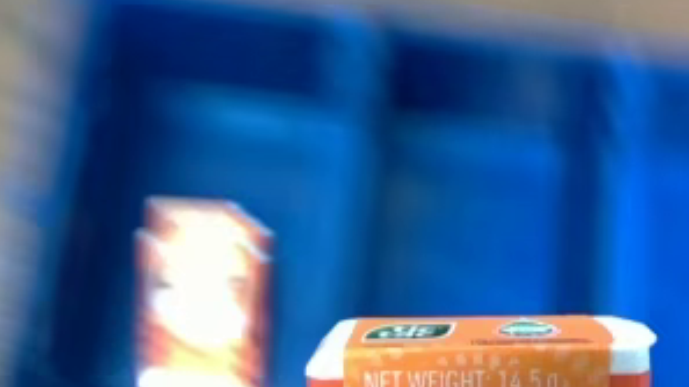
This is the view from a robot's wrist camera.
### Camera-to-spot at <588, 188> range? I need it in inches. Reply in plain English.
Depth: 11.8 inches.

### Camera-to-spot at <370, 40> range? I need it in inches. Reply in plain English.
Depth: 11.1 inches.

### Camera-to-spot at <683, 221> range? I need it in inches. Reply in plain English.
Depth: 13.1 inches.

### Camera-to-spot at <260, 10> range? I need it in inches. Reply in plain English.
Depth: 11.2 inches.

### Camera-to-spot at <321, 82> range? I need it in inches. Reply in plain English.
Depth: 12.7 inches.

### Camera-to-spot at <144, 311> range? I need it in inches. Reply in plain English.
Depth: 12.6 inches.

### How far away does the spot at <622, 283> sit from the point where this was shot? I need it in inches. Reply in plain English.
Maybe 10.0 inches.

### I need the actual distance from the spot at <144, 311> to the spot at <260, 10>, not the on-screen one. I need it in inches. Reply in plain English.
Estimated: 5.1 inches.

